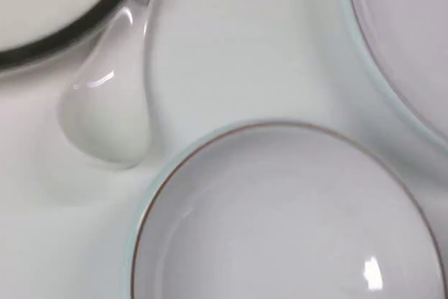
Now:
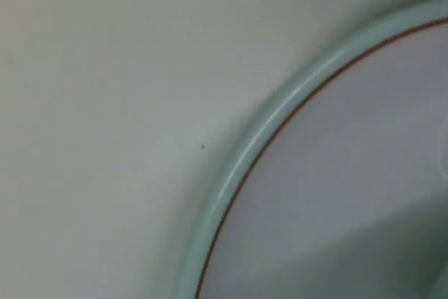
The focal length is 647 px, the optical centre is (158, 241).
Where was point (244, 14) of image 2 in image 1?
out of view
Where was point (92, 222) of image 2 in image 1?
out of view
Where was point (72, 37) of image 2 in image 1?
out of view
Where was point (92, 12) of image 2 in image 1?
out of view
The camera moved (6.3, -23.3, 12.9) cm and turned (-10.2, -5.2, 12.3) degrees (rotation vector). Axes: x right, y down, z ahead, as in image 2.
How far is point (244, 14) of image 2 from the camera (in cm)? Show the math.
In image 1: out of view, so can't triangulate
Depth: about 15.5 cm
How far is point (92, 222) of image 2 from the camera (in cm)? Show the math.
In image 1: out of view, so can't triangulate
Depth: about 14.4 cm
